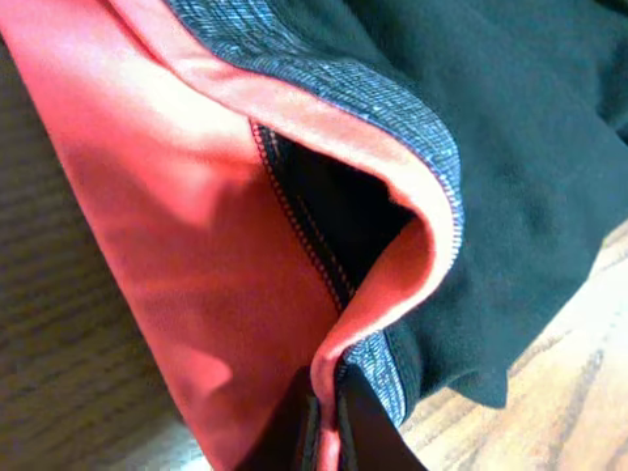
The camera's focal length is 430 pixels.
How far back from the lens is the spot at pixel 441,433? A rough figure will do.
The depth is 14 centimetres.
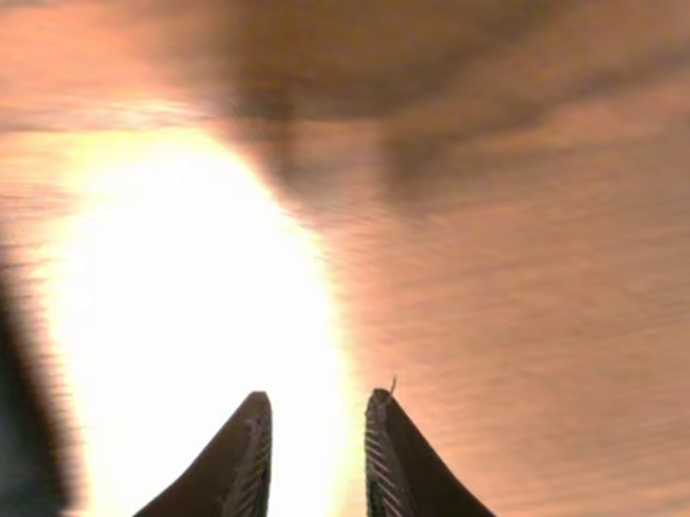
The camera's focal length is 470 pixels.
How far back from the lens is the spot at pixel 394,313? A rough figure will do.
The depth is 15 centimetres.
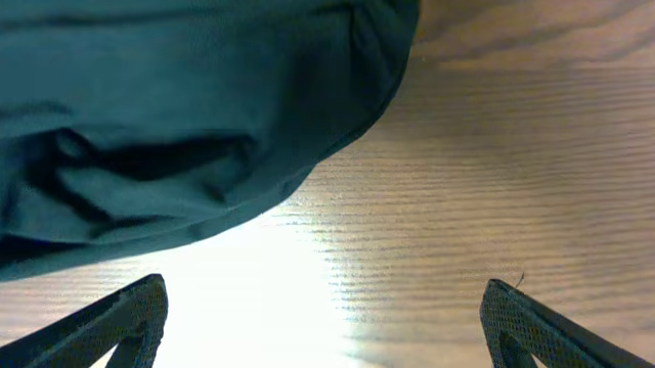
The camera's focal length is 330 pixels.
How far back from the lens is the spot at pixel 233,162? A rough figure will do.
The depth is 19 centimetres.
